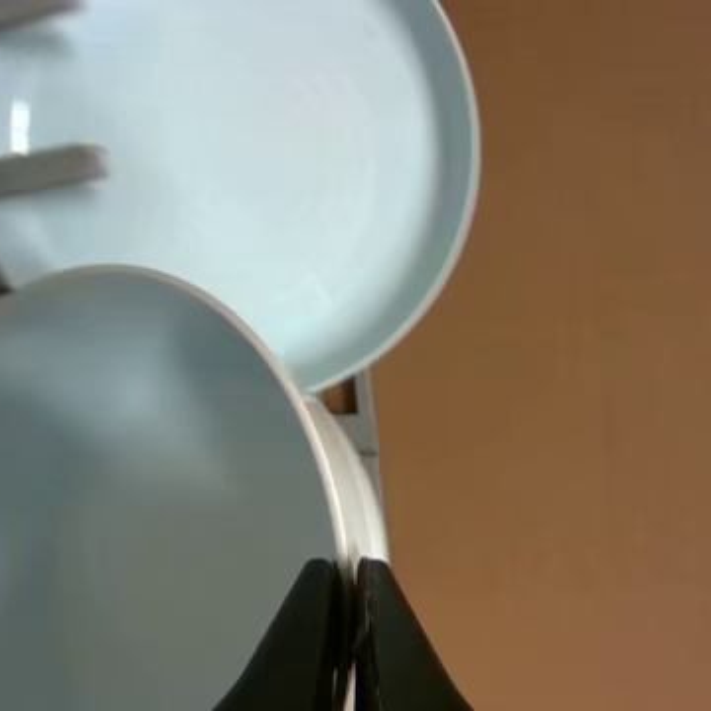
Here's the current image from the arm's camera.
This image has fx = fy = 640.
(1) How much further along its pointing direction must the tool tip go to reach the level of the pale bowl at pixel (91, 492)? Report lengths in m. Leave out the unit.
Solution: 0.052
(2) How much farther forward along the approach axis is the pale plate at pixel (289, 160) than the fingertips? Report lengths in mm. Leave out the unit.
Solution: 189
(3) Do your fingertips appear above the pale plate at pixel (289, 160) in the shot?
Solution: No.
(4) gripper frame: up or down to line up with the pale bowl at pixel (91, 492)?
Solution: down
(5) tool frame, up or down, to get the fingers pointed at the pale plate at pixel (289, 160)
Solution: up
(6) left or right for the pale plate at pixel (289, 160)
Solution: left
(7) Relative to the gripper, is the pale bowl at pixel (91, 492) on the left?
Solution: Yes.
